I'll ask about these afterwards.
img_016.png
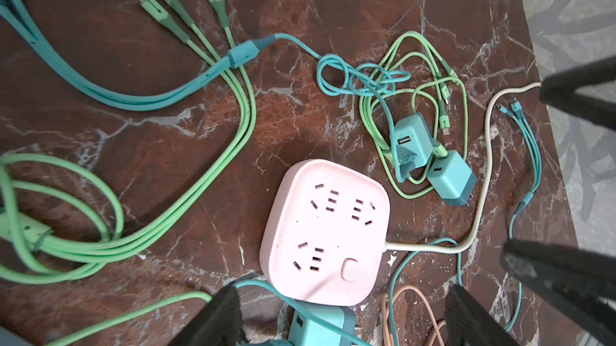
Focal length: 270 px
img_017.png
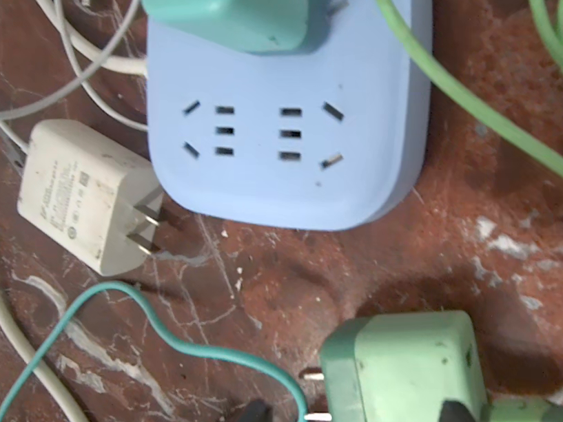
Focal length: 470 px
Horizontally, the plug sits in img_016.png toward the right.
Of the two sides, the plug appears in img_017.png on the left.
